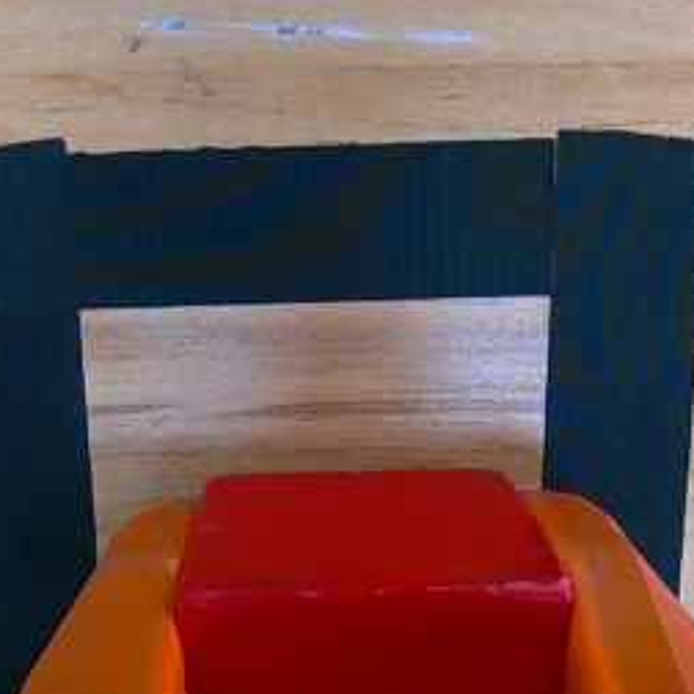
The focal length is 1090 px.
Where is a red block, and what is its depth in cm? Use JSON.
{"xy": [370, 621], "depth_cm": 11.0}
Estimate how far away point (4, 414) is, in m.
0.15
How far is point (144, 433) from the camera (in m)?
0.15
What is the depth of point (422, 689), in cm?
11.3
